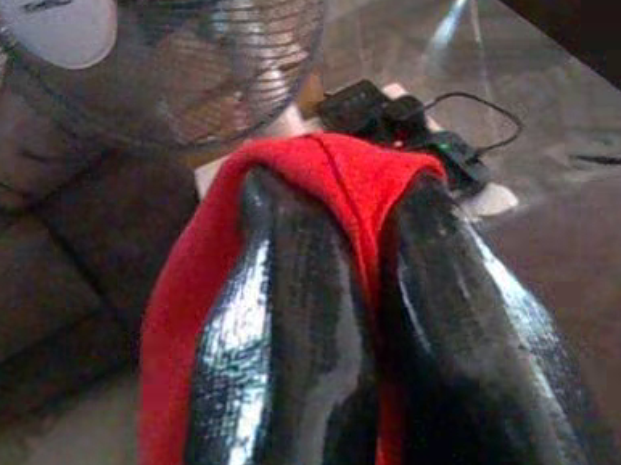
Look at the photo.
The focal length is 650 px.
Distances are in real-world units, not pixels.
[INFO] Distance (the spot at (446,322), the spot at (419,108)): 74.4 cm
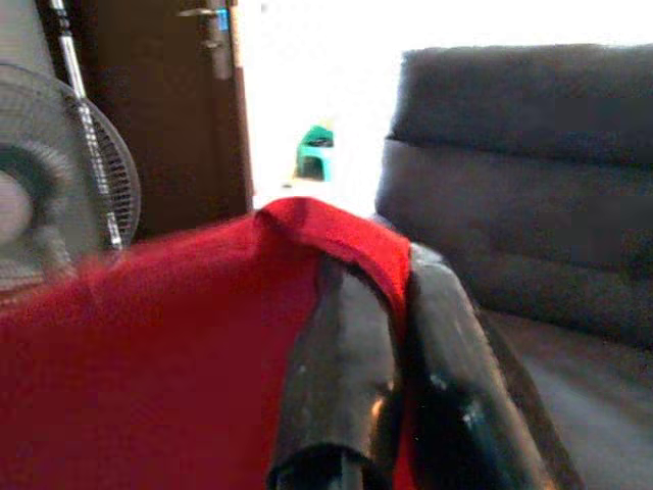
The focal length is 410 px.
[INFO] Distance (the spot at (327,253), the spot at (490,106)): 84.8 cm
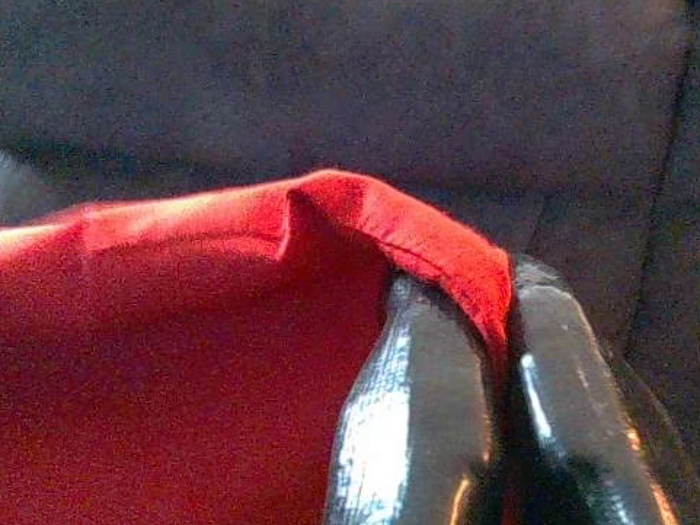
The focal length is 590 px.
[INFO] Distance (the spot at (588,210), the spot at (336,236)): 44.6 cm
